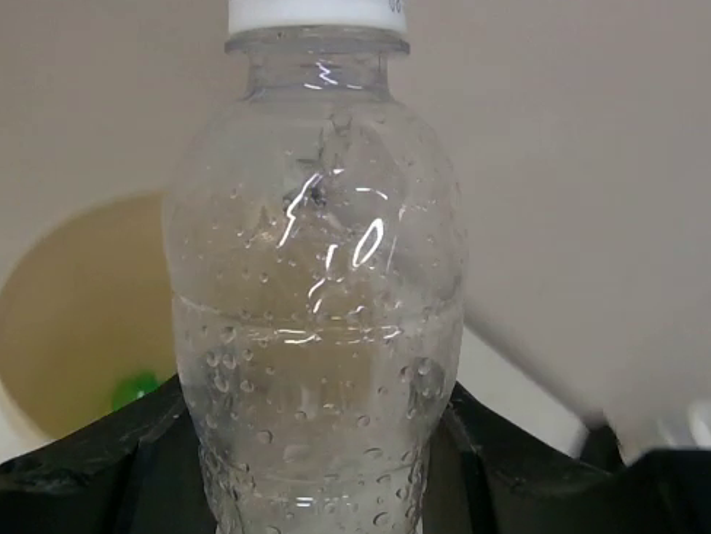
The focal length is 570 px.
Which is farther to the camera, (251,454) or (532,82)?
(532,82)

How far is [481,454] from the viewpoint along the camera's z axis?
0.081 m

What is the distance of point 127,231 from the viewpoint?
413mm

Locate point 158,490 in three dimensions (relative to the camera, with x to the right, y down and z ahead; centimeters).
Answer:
(-3.0, 3.5, 8.6)

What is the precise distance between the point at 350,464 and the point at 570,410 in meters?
0.649

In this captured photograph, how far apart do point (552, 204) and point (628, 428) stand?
0.270 metres

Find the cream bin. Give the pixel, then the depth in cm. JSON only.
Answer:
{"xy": [61, 314], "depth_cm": 39.4}

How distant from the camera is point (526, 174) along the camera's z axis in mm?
607

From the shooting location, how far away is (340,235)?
0.094m

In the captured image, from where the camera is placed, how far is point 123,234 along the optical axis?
412 mm

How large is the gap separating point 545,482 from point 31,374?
0.384m

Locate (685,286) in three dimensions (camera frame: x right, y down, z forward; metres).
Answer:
(0.309, 0.019, 0.537)

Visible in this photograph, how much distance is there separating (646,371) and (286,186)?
0.606 meters

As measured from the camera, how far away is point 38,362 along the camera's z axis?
0.377 meters

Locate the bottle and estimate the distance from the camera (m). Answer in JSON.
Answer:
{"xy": [316, 329], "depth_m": 0.094}

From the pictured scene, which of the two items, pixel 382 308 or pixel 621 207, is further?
pixel 621 207

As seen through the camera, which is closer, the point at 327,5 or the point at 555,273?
the point at 327,5

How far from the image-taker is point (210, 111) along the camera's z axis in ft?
1.988

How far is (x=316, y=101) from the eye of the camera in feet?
0.325
